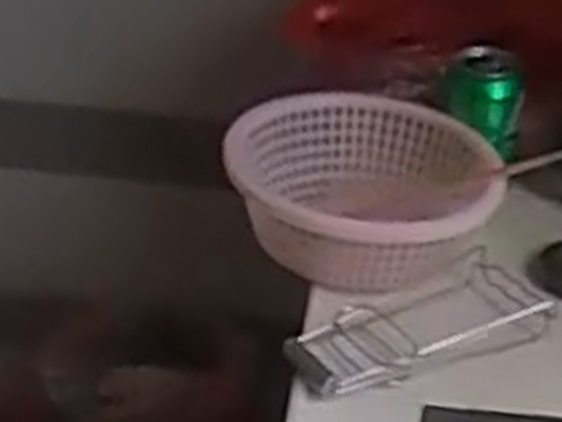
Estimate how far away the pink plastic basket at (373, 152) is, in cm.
89.0
